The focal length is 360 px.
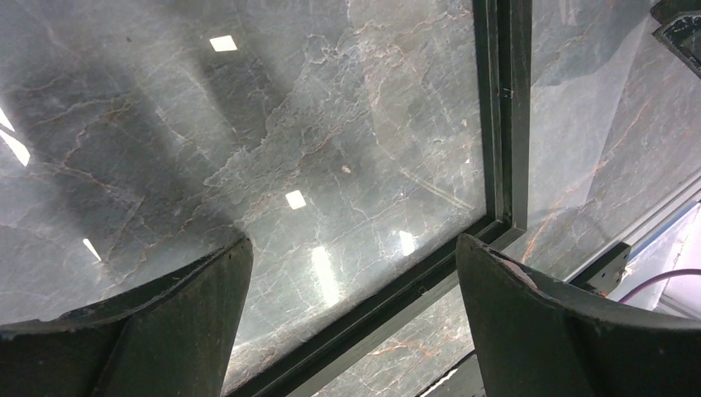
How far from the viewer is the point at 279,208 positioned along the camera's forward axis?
0.504ft

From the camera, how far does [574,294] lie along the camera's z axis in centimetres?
8.6

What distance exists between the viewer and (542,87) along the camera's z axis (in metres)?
0.212

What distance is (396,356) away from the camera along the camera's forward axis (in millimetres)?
251

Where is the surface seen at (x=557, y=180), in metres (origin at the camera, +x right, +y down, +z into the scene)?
(0.152, -0.014, 0.268)

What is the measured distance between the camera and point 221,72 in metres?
0.120

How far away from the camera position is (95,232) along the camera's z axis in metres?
0.120

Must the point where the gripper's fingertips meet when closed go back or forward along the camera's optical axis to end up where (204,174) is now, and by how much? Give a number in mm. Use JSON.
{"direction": "back", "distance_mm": 18}

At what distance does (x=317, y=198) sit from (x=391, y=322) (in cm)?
9.5

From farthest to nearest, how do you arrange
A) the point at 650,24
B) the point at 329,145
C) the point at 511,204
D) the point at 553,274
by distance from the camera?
1. the point at 553,274
2. the point at 650,24
3. the point at 511,204
4. the point at 329,145

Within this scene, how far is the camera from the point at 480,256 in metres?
0.119

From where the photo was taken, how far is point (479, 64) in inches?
6.95

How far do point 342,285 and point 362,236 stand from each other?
1.21 inches

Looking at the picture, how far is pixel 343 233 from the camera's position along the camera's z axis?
17.8cm

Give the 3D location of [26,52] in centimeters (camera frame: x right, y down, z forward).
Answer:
(-8.7, -3.9, 9.4)

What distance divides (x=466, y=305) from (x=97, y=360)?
0.375 ft

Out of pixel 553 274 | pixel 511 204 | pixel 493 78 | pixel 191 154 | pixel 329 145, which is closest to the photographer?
pixel 191 154

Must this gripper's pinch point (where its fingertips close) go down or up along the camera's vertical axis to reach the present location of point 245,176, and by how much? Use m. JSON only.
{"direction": "up", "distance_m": 0.028}

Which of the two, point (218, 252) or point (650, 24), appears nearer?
point (218, 252)

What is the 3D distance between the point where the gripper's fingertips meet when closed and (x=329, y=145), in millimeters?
43

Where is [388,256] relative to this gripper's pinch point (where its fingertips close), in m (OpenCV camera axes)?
(0.021, 0.014, 0.054)

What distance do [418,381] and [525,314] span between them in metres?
0.230

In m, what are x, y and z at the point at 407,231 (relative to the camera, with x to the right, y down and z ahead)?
(0.029, 0.018, 0.203)

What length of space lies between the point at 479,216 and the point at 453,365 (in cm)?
15.3

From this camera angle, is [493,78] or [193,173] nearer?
[193,173]

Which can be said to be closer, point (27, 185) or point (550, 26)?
point (27, 185)

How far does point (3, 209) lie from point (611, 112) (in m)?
0.346
